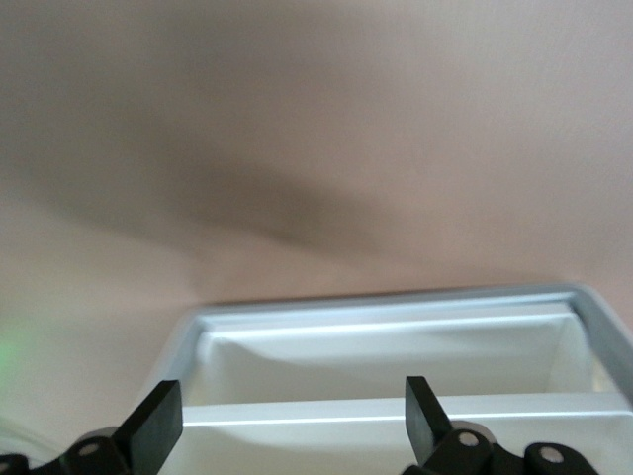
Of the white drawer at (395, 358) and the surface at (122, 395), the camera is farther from the surface at (122, 395).
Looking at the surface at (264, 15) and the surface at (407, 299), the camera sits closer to the surface at (264, 15).
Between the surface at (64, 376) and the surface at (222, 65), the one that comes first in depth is the surface at (222, 65).
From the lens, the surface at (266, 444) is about 22.6 cm away.
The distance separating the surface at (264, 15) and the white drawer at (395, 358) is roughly 22.7 cm.
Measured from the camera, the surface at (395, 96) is 20.0 cm away.
